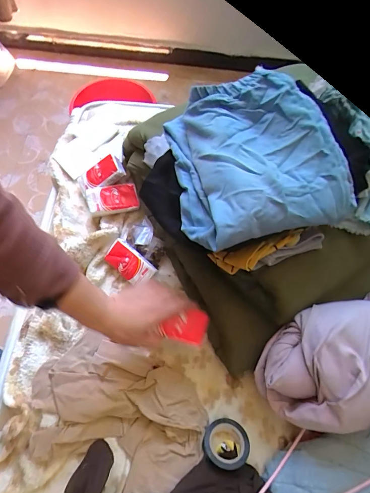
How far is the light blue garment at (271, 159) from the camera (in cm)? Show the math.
Opposite edges: (179, 199), (347, 160)
Physical size ≈ 24.7 cm
Apparent size = √((347 - 179)² + (199 - 160)²) = 172 px
Focal length ≈ 310 px
Depth = focal length · physical size / apparent size = 310 · 24.7 / 172 = 44.5 cm
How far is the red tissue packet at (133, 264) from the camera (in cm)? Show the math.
Opposite edges: (112, 243), (151, 278)
Physical size ≈ 10.0 cm
Apparent size = √((151 - 112)² + (278 - 243)²) = 52 px
Depth = focal length · physical size / apparent size = 310 · 10.0 / 52 = 59.6 cm
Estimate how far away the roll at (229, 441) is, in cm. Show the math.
Opposite edges: (226, 418), (226, 470)
Physical size ≈ 8.2 cm
Apparent size = 470 - 418 = 52 px
Depth = focal length · physical size / apparent size = 310 · 8.2 / 52 = 48.9 cm
